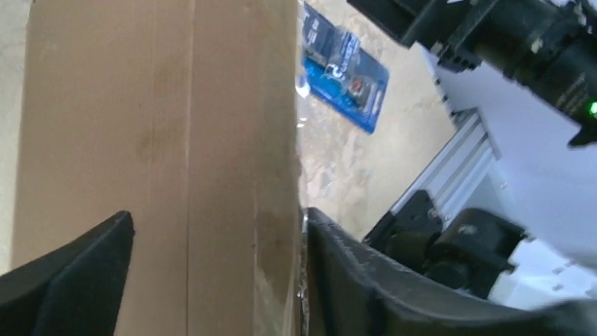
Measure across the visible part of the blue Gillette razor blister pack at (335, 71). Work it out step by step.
Physical size ~ 9.3 cm
Opposite edges: (317, 97), (359, 39)
Size in pixels = sqrt((359 - 317)**2 + (97 - 39)**2) = 72 px
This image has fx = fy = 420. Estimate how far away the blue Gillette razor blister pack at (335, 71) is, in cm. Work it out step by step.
Distance = focal length * physical size / size in pixels = 420 * 9.3 / 72 = 54.3 cm
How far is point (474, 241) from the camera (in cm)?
42.6
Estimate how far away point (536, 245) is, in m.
0.42
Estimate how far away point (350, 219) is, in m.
0.52
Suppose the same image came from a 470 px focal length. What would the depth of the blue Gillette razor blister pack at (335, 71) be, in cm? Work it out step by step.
Distance = focal length * physical size / size in pixels = 470 * 9.3 / 72 = 60.7 cm
